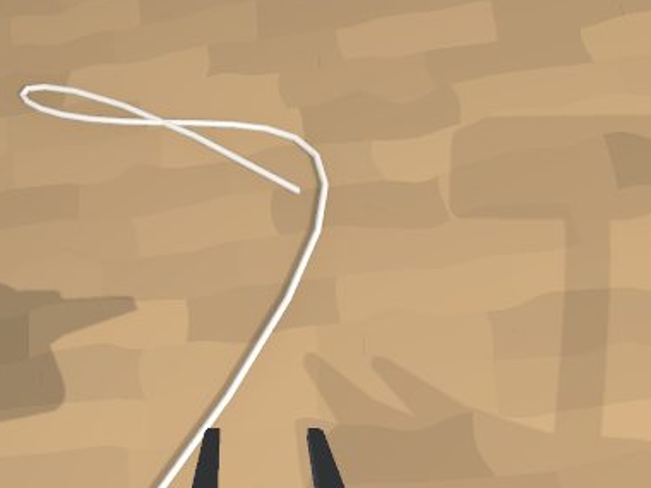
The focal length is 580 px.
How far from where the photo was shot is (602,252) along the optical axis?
0.274 meters

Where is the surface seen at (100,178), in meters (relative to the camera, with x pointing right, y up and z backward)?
(-0.117, 0.034, -0.289)

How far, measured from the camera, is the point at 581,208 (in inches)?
11.09

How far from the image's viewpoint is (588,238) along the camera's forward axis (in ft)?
0.907

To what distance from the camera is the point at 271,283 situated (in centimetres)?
27.0

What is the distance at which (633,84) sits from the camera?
304mm

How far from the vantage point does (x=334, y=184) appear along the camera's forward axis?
11.30 inches

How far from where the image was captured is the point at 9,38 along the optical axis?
321 mm

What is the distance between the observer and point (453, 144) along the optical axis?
294 millimetres

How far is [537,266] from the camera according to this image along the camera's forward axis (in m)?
0.272
